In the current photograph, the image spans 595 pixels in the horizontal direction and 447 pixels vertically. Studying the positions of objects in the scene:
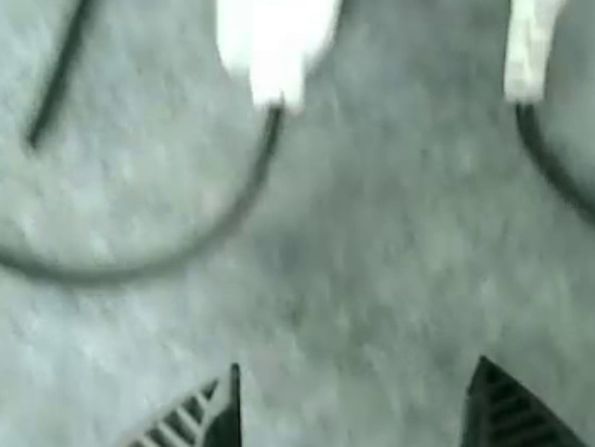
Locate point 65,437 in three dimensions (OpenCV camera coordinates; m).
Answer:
(-0.048, 0.044, 0.159)

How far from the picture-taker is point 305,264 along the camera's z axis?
0.505ft

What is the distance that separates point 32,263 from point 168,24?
0.187 ft

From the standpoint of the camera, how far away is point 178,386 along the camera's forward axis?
156 millimetres

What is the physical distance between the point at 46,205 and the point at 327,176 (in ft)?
0.196

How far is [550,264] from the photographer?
146mm

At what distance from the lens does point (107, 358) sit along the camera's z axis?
0.521 ft

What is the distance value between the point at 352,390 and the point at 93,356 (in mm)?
54

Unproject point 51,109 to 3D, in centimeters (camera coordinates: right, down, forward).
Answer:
(-5.2, -2.4, 16.6)

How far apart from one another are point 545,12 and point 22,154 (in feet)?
0.357

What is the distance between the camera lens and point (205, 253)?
0.157 m

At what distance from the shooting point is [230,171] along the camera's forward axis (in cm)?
15.8

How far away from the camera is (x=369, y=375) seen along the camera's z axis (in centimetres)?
15.0

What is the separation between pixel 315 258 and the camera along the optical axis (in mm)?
154

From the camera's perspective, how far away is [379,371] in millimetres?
150

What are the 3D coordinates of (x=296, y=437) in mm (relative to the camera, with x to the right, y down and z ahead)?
(0, 43, 151)

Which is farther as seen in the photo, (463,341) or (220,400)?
(463,341)

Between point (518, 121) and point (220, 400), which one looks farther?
point (518, 121)

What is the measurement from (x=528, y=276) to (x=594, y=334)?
0.054ft

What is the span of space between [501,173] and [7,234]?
103mm
